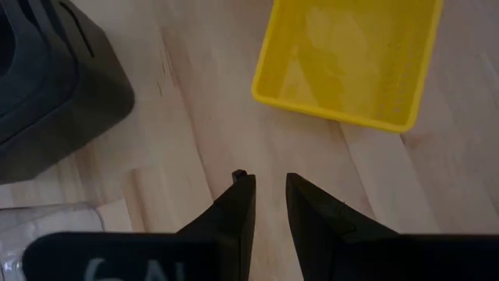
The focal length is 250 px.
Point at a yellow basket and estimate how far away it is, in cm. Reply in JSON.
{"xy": [345, 55], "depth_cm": 24.0}
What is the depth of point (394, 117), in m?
0.196
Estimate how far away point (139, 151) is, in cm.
26.8
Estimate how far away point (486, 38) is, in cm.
22.5
